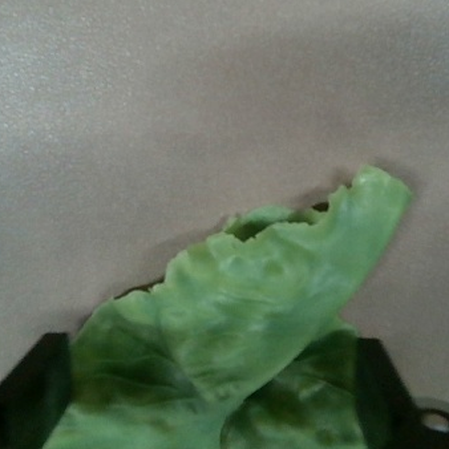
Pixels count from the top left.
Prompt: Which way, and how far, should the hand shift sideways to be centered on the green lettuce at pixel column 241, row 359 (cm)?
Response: Right by 0.9 centimeters

